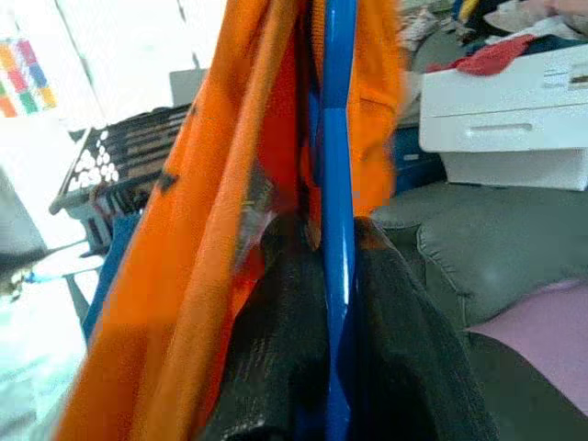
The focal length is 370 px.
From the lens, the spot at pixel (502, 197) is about 33.6in away.
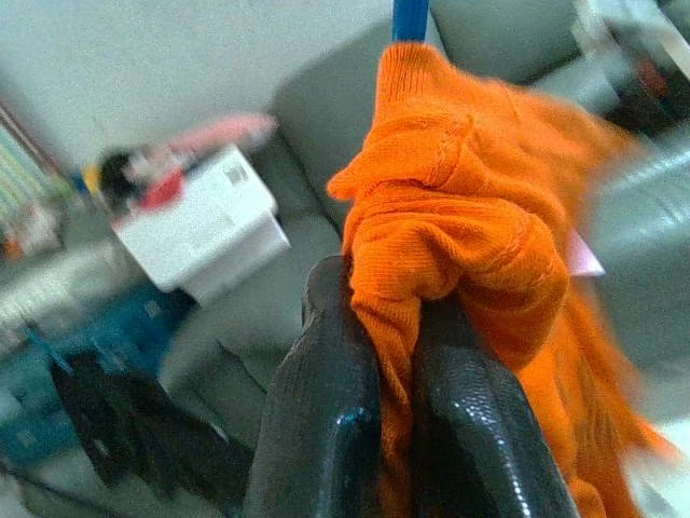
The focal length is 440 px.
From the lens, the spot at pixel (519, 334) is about 3.3in away.
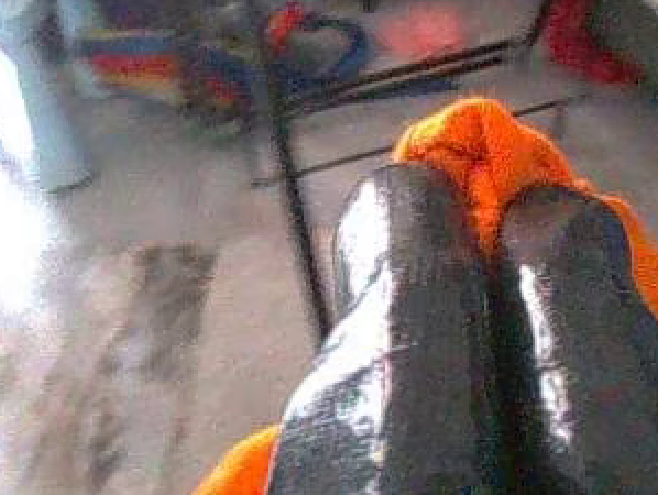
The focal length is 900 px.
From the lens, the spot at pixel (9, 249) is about 47.4in away.
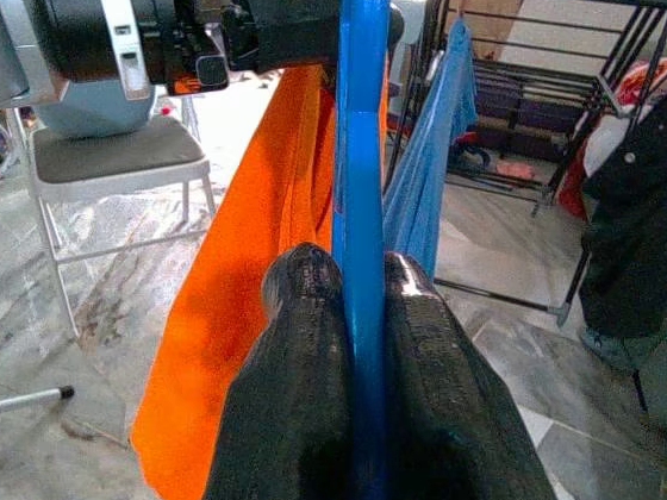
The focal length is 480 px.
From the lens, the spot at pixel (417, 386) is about 2.4in away.
